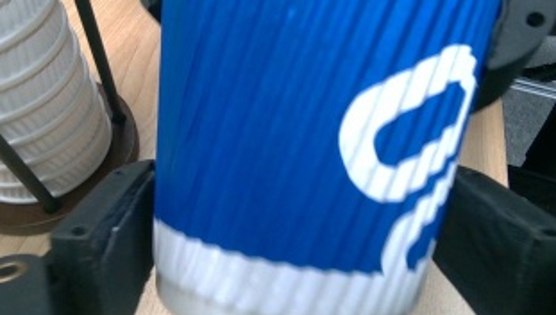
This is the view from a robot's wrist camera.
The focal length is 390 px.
| depth reading for the point at (9, 24) | 0.13 m |
| nearest to cam (the point at (38, 178)|the point at (188, 281)) | the point at (188, 281) |
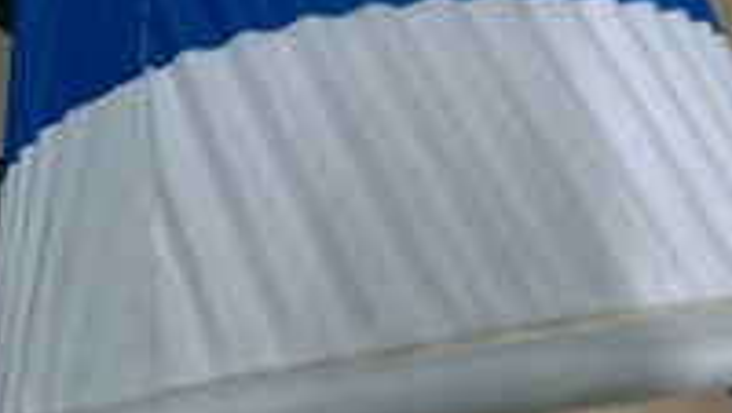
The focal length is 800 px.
| depth reading for the point at (327, 85) | 0.05 m |
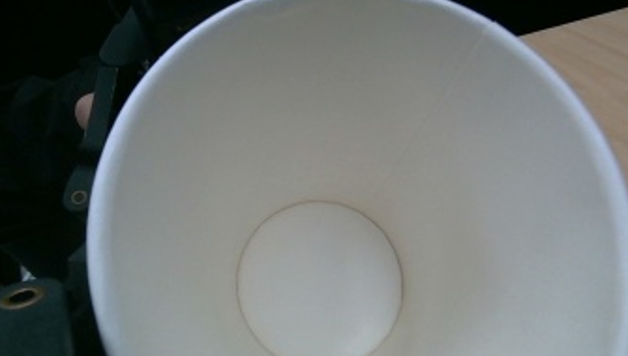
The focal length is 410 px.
| depth reading for the point at (355, 330) | 0.13 m |
